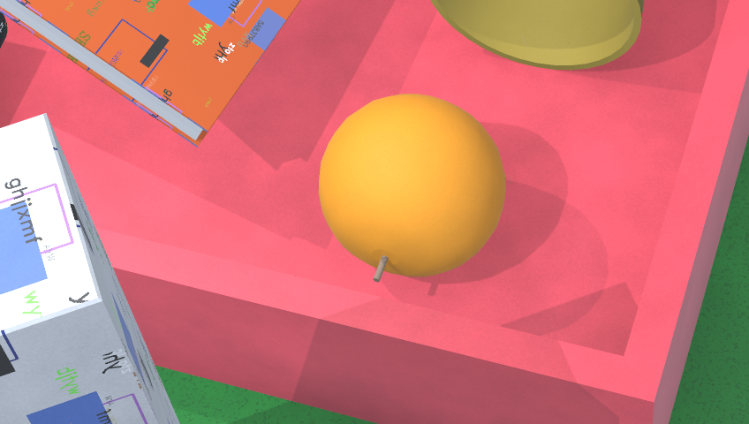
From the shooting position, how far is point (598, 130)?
2.504 ft

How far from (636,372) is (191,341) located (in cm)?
17.2

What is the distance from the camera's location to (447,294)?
0.730 metres

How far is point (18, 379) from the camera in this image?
1.451 ft

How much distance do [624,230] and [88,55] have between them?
0.218 meters

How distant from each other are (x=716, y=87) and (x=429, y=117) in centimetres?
10.4

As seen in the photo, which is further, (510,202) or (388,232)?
(510,202)

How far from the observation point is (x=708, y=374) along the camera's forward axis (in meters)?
0.704

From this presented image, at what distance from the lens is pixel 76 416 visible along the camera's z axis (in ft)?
1.525

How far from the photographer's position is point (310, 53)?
0.799 meters

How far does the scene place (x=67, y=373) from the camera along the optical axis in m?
0.447

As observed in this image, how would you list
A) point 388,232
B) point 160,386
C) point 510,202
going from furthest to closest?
point 510,202
point 388,232
point 160,386

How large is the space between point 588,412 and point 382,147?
0.124 m

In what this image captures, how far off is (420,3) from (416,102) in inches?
4.72

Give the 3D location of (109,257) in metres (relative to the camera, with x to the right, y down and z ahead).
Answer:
(-0.094, 0.016, 0.669)

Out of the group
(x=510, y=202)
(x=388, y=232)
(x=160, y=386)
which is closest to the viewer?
(x=160, y=386)

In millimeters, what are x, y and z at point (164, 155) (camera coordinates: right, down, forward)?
(-87, -23, 778)

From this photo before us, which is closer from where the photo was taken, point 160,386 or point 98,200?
point 160,386

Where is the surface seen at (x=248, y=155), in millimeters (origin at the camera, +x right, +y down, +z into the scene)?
(-52, -23, 774)

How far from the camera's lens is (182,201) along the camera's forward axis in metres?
0.765

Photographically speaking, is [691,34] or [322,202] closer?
[322,202]

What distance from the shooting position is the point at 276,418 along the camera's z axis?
0.712m

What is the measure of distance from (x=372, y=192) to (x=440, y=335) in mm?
71
